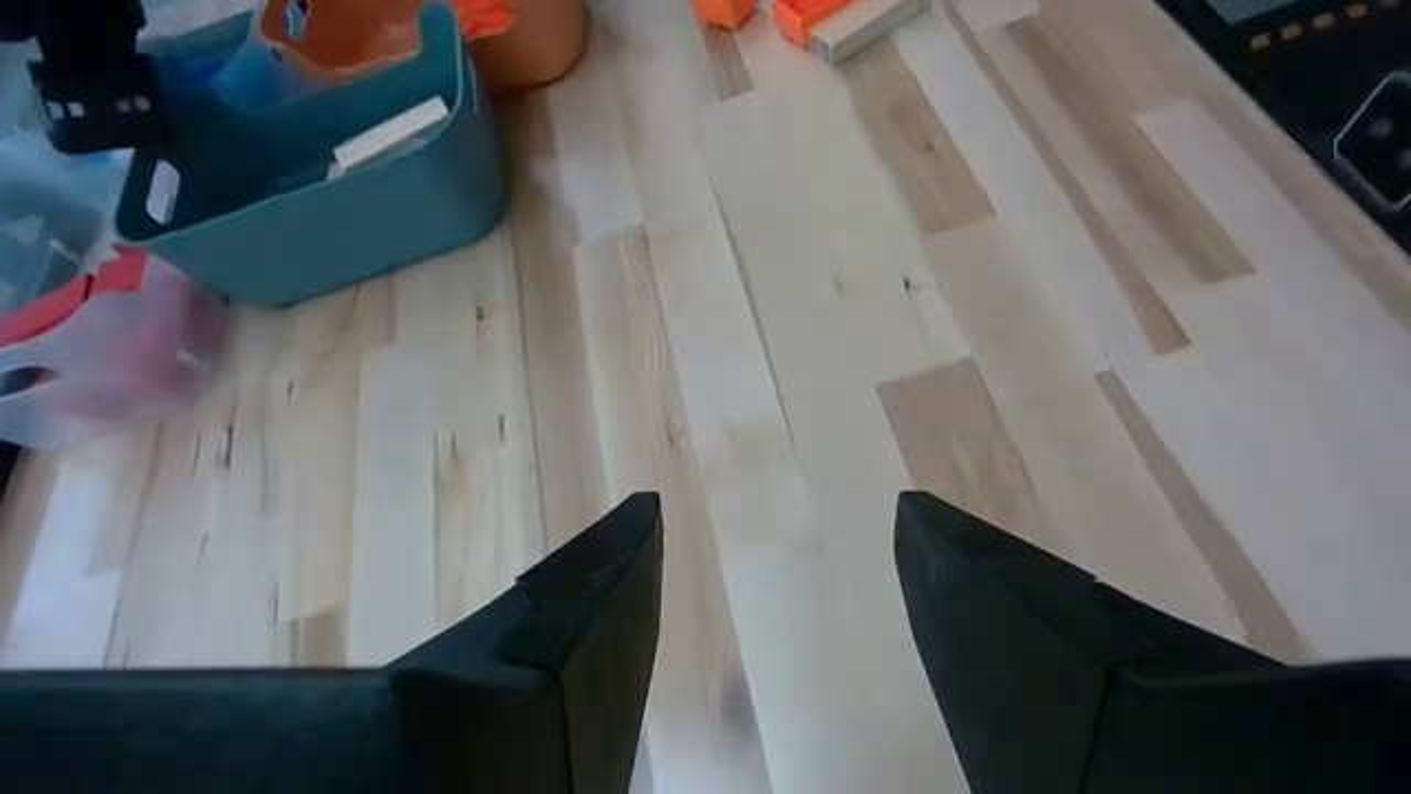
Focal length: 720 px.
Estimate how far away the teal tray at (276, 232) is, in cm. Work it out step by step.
Actual size ≈ 21.0 cm
Edges: (121, 237), (491, 110)
Size in pixels = √((491 - 121)² + (237 - 110)²) = 391 px
Depth = focal length · actual size / size in pixels = 720 · 21.0 / 391 = 38.7 cm
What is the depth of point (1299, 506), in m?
0.27
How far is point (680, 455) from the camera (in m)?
0.34
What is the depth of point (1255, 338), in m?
0.30
